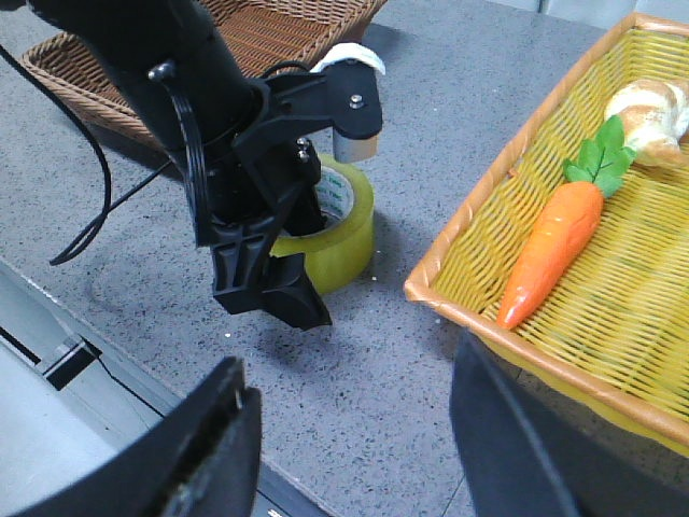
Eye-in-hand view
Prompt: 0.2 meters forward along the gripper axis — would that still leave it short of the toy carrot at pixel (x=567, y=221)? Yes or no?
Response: yes

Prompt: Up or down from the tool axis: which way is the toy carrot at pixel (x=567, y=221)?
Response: down

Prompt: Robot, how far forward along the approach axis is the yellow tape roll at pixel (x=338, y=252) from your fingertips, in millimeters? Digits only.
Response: 242

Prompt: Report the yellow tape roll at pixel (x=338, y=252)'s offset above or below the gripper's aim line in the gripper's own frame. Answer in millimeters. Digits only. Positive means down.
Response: 61

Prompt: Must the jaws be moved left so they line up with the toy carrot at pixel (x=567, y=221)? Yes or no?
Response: no

